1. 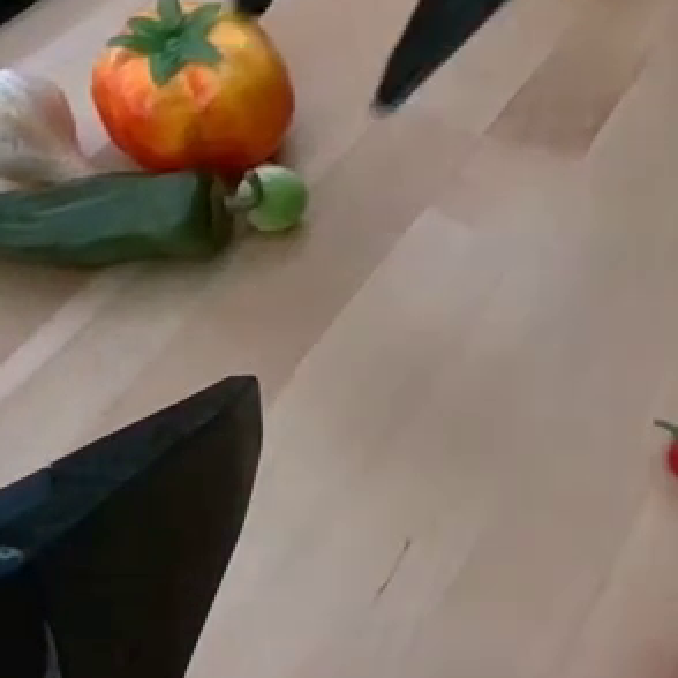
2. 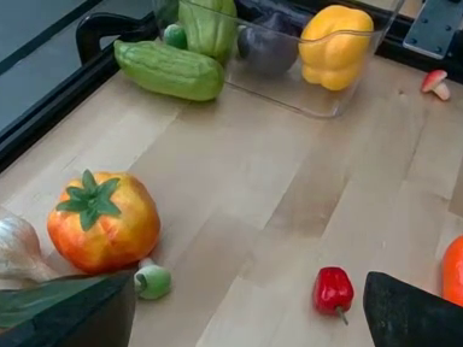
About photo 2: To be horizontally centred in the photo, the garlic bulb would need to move right.
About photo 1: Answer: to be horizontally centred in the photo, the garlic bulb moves right.
